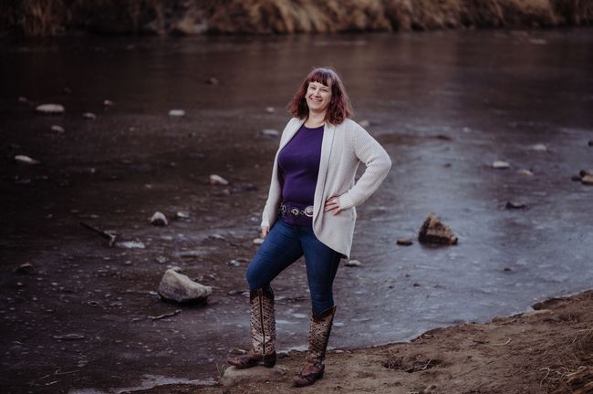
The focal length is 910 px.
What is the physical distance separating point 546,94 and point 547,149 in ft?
18.9

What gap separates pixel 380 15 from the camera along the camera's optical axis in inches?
1242

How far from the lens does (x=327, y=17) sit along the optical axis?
29859 millimetres

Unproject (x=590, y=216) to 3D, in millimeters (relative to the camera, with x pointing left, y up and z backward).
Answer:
(-2844, -190, -8836)

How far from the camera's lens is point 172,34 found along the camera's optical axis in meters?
26.1

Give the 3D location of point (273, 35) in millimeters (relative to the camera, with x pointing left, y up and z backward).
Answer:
(699, 4863, -27453)

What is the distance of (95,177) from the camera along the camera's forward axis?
9.64 meters

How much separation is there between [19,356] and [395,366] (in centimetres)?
218

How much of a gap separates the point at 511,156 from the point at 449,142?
1030 millimetres

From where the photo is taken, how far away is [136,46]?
2245cm

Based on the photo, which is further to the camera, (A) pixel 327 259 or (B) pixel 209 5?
(B) pixel 209 5

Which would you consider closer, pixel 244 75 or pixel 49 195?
pixel 49 195

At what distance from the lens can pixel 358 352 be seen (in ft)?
18.3

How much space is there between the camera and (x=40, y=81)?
611 inches

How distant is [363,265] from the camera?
733cm

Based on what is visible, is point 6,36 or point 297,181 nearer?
point 297,181

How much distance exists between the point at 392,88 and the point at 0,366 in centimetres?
1306

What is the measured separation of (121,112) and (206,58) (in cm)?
709

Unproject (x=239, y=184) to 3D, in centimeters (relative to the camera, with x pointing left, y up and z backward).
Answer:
(60, 13, -966)

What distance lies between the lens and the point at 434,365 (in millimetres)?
5141

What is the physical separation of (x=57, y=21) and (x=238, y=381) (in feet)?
69.0

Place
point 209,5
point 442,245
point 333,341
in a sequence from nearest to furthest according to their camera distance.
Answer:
point 333,341 < point 442,245 < point 209,5

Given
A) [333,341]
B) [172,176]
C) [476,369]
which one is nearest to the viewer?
[476,369]
